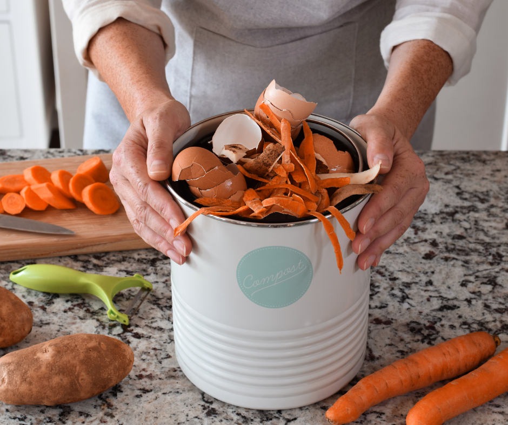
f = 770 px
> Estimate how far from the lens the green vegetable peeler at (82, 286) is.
79.1 cm
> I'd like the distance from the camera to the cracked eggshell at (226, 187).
59.3 cm
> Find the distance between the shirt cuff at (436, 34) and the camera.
86.7 cm
